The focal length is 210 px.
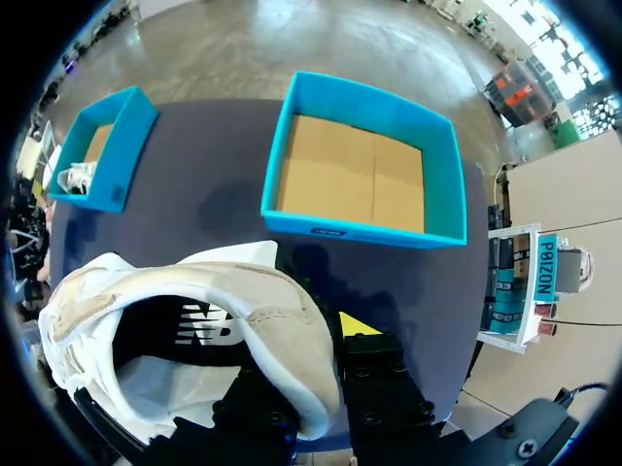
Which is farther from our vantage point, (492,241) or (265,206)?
(492,241)

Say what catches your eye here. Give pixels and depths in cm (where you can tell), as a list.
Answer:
- heel collar (283, 340)
- box (362, 230): 29.9 cm

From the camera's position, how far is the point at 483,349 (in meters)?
1.281

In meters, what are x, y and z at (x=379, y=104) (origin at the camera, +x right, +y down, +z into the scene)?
(0.119, -0.293, 0.364)

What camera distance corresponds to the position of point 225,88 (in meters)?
1.178

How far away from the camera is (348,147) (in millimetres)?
444

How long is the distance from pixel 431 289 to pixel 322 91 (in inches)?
20.90

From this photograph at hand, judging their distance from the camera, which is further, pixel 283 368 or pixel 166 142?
pixel 166 142

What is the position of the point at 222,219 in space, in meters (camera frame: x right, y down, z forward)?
(-0.210, -0.039, 0.380)

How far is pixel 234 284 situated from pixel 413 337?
1.664 ft

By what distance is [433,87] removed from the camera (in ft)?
5.555

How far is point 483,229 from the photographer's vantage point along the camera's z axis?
0.531 m

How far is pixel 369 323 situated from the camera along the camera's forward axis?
420 mm

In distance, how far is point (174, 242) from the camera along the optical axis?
1.154 ft

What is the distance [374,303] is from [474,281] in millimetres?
365

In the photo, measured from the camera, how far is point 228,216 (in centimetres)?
38.3

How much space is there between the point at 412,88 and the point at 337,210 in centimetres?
213.0
